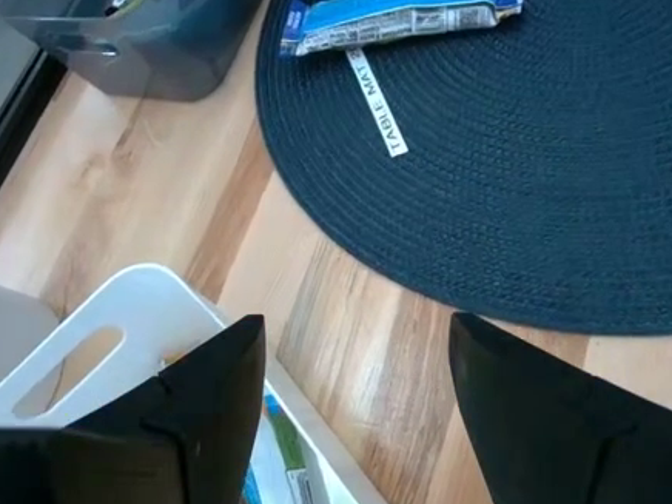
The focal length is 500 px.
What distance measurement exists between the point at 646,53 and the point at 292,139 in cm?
18.7

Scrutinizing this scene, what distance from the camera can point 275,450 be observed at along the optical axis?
0.21 metres

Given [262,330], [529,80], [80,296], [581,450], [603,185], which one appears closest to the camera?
[581,450]

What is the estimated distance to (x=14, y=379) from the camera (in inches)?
7.80

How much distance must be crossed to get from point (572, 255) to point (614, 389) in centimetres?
16.7

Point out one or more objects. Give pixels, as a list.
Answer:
- white bin (119,339)

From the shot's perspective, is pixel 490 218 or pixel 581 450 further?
pixel 490 218

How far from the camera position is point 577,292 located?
218 millimetres

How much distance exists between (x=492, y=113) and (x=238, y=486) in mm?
232

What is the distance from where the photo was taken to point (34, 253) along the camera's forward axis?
330mm

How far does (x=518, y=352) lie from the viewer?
8.4cm

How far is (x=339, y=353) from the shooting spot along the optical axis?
9.45 inches

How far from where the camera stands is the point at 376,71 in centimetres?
29.6

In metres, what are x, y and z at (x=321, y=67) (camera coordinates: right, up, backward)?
(-0.009, 0.116, -0.311)

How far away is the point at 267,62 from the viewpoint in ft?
1.07

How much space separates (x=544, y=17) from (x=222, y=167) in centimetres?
20.1

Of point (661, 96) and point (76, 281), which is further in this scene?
point (76, 281)

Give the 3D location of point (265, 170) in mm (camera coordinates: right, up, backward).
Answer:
(-42, 48, -295)
